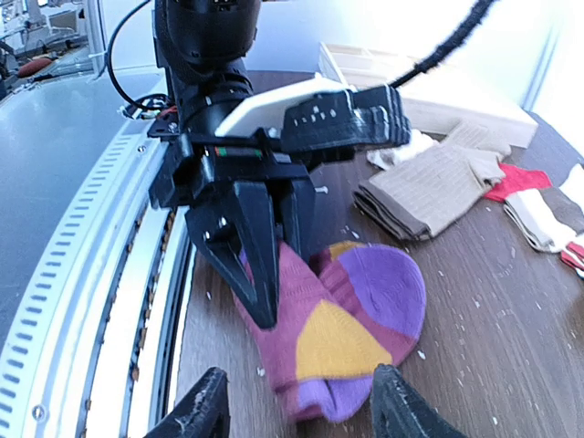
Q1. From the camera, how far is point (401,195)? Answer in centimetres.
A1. 27.5 centimetres.

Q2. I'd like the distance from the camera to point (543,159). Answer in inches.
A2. 15.8 inches.

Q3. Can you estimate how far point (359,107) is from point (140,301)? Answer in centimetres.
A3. 18.5 centimetres.

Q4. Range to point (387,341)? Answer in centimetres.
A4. 17.3 centimetres.

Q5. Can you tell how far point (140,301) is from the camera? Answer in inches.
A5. 7.5 inches.

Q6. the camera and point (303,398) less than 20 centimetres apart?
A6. Yes.

